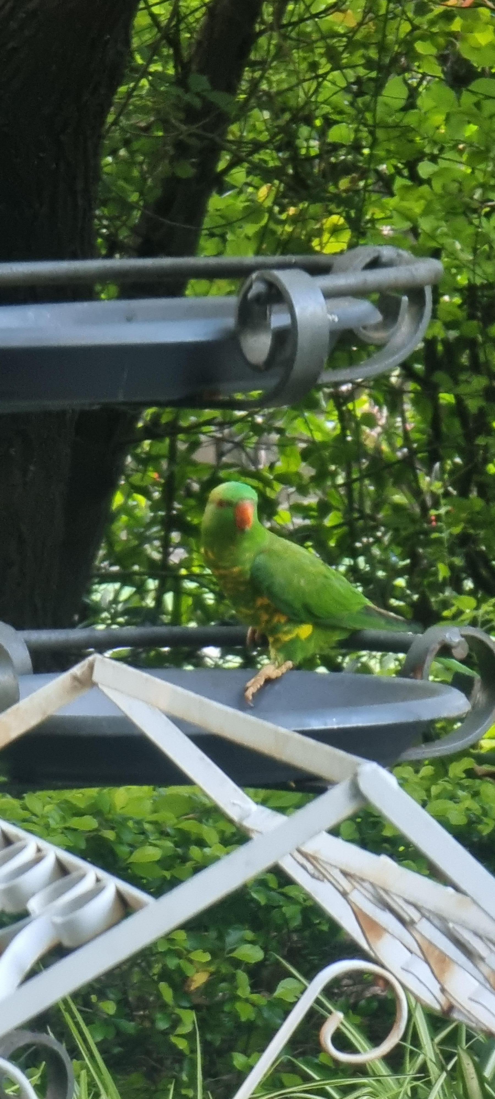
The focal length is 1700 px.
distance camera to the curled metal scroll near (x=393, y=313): 1.085 meters
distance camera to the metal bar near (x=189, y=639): 1.358 meters
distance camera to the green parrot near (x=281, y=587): 1.407 meters
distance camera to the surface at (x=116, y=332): 0.937 meters
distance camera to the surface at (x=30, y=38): 1.516 meters
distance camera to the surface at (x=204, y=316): 0.974 meters
